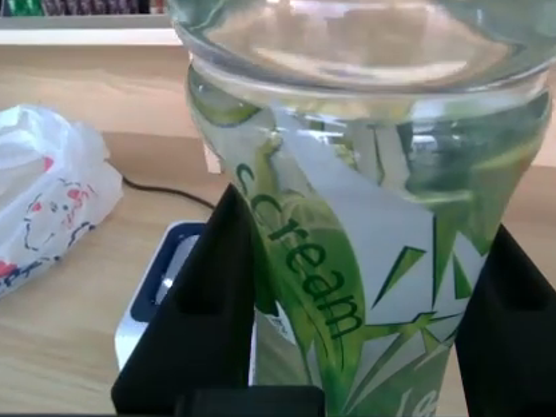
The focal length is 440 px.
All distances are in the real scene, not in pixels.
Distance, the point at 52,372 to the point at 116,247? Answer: about 145 millimeters
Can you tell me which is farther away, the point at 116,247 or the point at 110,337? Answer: the point at 116,247
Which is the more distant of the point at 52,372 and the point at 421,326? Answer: the point at 52,372
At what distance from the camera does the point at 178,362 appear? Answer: about 71 millimeters
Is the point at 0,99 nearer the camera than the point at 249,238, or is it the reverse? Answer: the point at 249,238
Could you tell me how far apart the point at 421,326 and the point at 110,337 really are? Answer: about 310 millimeters
